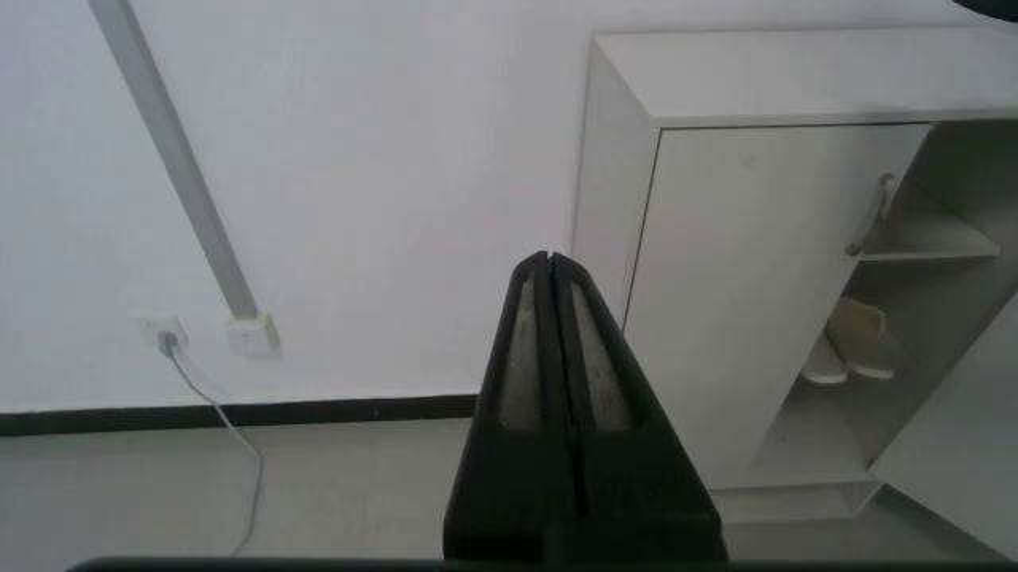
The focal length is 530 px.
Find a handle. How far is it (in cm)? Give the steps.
Pixel: (888, 183)
Endpoints: (855, 254), (893, 176)
Size in the image = √((893 − 855)² + (254 − 176)²) = 87 px
Real size ≈ 8.1 cm
Depth = focal length × real size ÷ size in the image = 530 × 8.1 ÷ 87 = 49.3 cm
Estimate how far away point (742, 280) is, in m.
0.511
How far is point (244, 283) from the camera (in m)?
0.812
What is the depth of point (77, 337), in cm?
87.8
